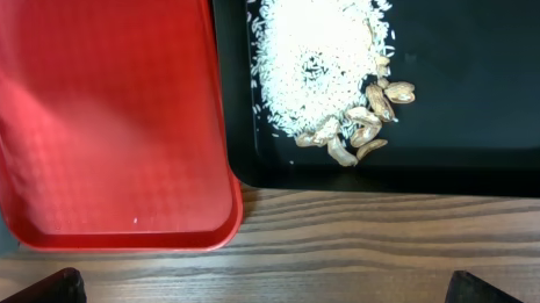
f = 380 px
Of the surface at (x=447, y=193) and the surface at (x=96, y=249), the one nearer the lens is the surface at (x=447, y=193).
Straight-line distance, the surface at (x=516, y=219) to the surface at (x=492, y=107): 87 mm.
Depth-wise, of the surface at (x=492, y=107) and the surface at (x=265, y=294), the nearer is the surface at (x=492, y=107).
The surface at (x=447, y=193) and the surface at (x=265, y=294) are 195 mm apart.
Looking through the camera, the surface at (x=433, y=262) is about 304 mm away.
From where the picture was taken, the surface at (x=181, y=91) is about 333 mm away.
